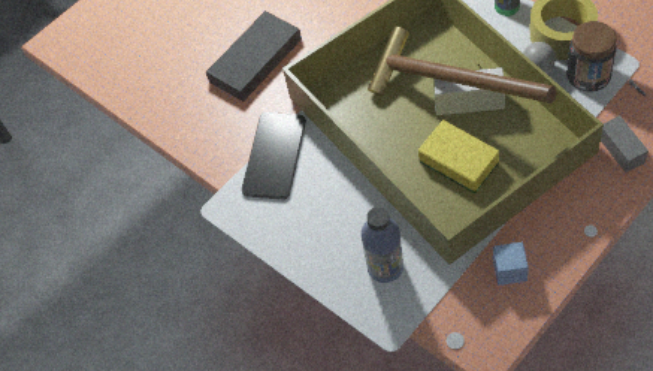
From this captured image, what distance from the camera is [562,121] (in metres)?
1.57

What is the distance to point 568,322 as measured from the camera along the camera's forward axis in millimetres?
2049

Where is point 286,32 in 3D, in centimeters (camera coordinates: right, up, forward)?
(-6.5, 25.2, 170.4)

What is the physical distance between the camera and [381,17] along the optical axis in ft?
5.45

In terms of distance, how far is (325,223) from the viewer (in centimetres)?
153.1

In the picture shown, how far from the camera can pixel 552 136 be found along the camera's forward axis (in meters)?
1.56

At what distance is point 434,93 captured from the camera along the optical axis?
161.5 cm

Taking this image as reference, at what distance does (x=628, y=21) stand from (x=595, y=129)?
0.29 m

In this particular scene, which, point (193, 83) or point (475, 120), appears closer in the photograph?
point (475, 120)

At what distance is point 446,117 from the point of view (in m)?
1.60

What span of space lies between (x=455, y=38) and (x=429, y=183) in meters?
0.29

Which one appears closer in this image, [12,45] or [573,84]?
[573,84]

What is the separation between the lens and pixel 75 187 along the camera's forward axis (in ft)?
7.79

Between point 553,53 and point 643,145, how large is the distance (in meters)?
0.21

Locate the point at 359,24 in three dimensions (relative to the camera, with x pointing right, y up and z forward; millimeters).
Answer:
(53, 256, 1636)

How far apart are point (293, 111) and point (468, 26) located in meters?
0.32
